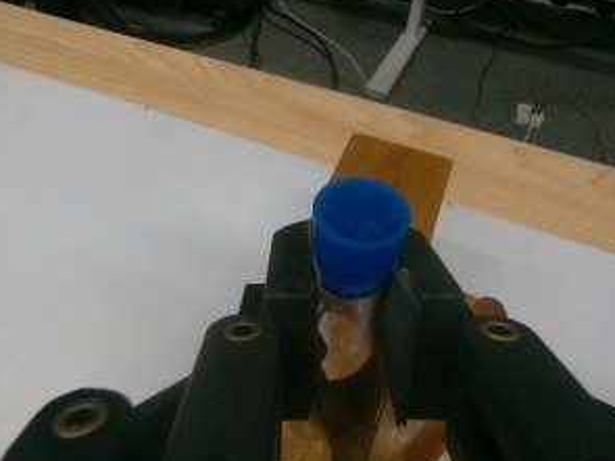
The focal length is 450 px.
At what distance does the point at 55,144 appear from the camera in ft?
0.894

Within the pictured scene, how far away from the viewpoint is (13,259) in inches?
8.67

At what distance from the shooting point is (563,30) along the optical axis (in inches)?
64.20

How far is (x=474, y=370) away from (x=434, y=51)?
5.365ft

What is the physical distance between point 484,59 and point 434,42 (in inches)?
6.92

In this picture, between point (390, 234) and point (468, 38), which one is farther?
point (468, 38)

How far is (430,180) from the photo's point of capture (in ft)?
0.475

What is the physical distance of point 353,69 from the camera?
4.809 ft

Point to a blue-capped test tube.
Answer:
(361, 238)

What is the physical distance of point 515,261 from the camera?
23.2 centimetres

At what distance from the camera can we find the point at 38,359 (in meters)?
0.190

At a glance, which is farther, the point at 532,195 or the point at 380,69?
the point at 380,69

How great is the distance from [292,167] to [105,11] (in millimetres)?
1350

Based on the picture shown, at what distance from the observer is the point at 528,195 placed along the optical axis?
0.288m

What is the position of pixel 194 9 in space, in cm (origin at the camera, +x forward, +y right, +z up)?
(145.8, -36.3, 71.3)

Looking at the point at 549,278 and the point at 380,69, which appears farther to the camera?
the point at 380,69

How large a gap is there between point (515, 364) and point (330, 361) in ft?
0.131

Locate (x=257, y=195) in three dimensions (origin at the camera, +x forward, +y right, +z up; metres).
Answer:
(0.253, -0.028, 0.020)
